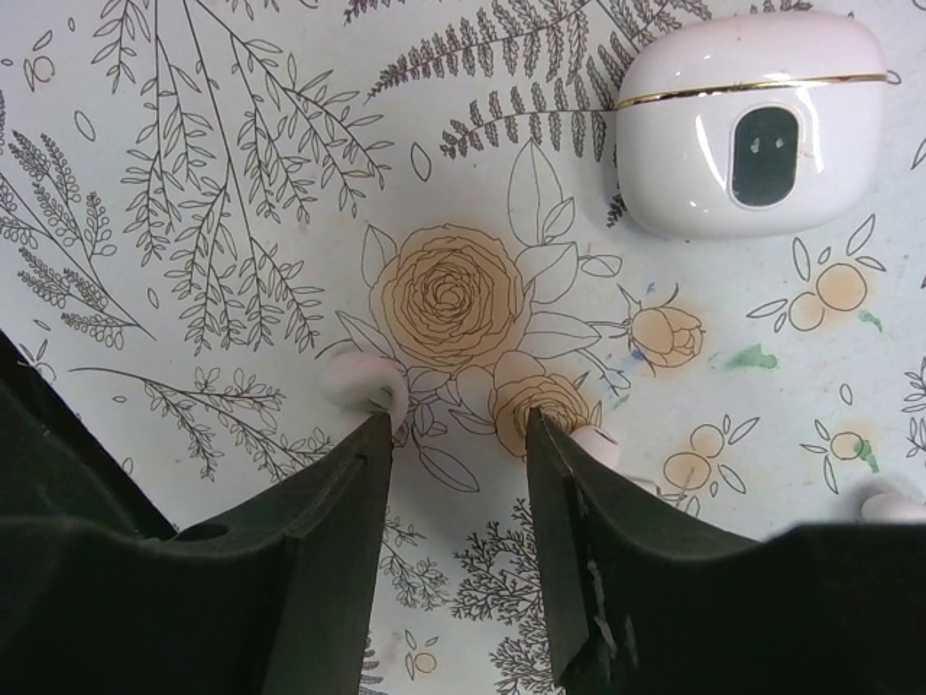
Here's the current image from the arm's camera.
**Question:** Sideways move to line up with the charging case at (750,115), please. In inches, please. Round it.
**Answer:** Right by 2in.

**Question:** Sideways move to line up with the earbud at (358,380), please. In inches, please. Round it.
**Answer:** Left by 1in.

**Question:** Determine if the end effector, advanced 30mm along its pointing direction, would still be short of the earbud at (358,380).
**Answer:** No.

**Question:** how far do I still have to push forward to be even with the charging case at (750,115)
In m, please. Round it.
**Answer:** 0.03m.

